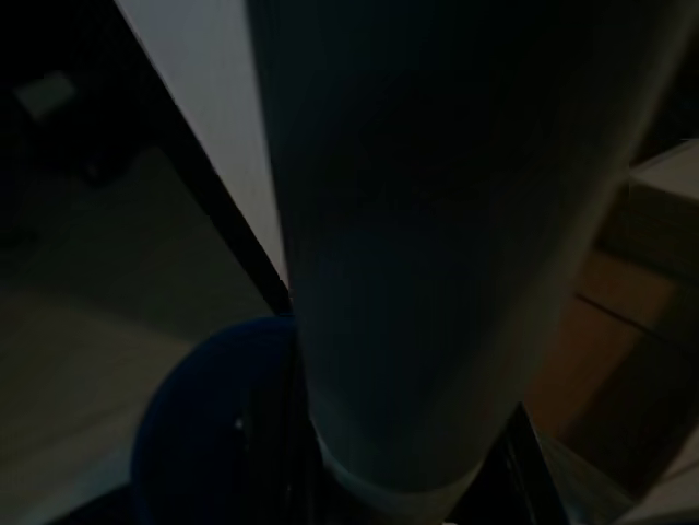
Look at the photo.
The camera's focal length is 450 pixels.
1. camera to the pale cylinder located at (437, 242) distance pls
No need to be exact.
42 millimetres
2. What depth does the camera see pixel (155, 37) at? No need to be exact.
317 millimetres
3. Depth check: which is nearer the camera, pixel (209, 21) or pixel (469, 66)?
pixel (469, 66)
